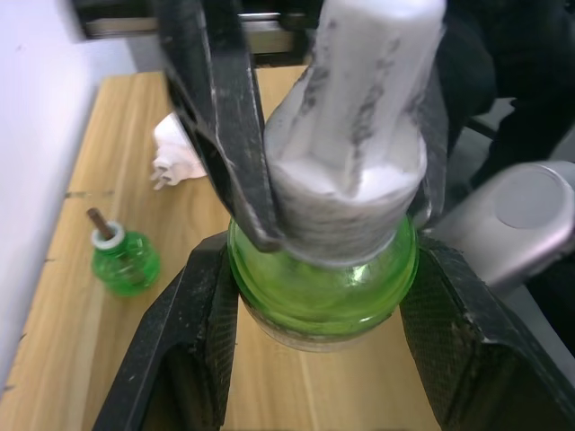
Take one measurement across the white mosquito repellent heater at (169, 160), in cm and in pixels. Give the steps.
Actual span ~ 5.3 cm
Endpoints: (154, 128), (180, 181)
Span in pixels = sqrt((180 - 154)**2 + (181 - 128)**2) = 59 px
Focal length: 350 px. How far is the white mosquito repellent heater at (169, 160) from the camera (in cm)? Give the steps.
Depth = focal length * actual span / span in pixels = 350 * 5.3 / 59 = 31.4 cm
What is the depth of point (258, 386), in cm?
22.7
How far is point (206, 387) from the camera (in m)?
0.062
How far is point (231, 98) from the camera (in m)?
0.060
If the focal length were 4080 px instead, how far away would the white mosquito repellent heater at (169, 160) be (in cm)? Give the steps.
Depth = focal length * actual span / span in pixels = 4080 * 5.3 / 59 = 366.5 cm
